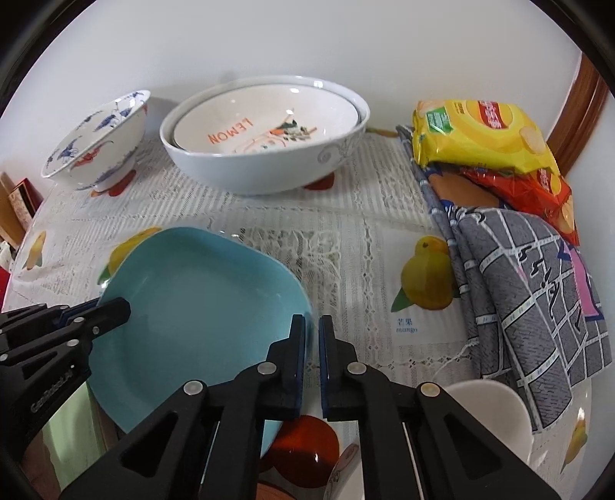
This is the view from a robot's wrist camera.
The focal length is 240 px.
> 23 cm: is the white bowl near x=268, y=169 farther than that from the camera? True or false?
false
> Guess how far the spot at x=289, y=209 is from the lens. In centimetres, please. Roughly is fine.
19 cm
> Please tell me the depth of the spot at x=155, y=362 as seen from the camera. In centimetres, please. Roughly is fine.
12 cm
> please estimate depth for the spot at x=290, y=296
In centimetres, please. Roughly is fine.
14 cm
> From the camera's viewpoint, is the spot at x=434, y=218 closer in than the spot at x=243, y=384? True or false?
false
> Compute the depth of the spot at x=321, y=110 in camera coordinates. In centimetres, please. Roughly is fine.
23 cm
